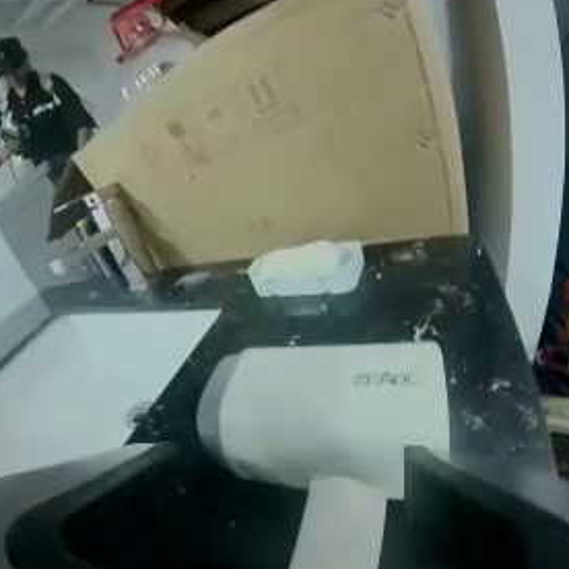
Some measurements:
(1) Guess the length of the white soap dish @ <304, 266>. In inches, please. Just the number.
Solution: 5.1
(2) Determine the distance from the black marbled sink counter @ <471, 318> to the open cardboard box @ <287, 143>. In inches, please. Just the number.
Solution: 10.0
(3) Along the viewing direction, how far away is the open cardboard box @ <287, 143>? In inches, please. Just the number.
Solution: 12.7
